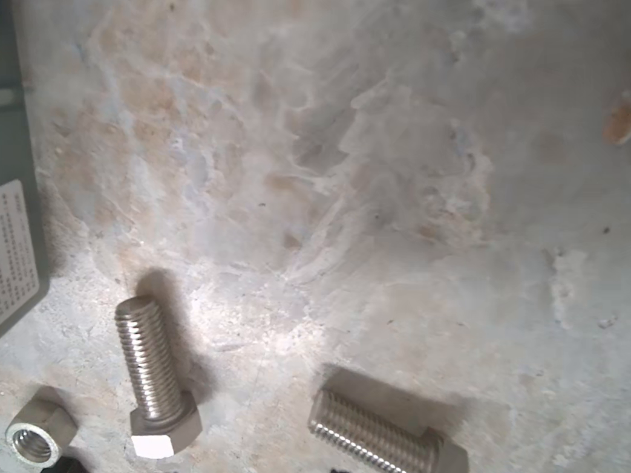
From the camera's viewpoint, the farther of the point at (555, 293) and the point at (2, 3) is the point at (555, 293).
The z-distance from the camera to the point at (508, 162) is 12 cm.
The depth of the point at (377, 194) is 12 cm.
